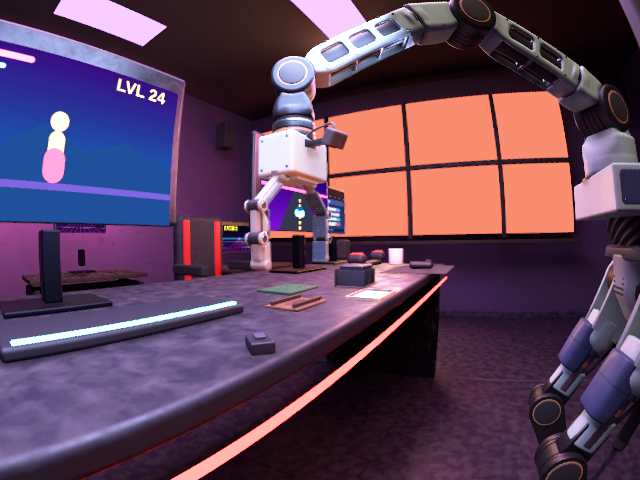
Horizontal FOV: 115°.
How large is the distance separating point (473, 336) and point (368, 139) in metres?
2.658

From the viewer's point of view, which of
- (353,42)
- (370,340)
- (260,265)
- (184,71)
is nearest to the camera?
(260,265)

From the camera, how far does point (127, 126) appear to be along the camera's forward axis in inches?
29.03

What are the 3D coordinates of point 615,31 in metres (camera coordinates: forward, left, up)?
(1.747, -3.039, 2.145)

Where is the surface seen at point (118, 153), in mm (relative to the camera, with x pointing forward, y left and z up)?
(721, 542, 233)

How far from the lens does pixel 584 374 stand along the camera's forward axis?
554 mm

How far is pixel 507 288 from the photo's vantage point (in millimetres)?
3332

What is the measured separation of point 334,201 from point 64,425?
206.3 centimetres

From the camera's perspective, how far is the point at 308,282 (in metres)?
1.156

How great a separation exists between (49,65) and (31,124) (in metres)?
0.163

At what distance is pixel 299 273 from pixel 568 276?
337.3cm

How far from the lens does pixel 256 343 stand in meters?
0.396

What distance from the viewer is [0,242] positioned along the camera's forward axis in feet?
6.326

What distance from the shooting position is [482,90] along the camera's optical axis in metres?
3.413

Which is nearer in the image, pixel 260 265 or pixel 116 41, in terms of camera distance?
pixel 260 265

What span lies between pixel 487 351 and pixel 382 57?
7.909 ft

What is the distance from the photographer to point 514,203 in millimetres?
3068

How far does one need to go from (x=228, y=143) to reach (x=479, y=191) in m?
3.371

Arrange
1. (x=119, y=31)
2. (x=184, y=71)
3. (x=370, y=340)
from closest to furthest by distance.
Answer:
(x=370, y=340), (x=119, y=31), (x=184, y=71)

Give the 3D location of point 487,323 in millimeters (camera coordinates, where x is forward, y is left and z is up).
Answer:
(2968, -1762, -878)

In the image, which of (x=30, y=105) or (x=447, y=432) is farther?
(x=447, y=432)

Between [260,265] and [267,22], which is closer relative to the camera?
[260,265]

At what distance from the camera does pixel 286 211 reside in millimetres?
1503
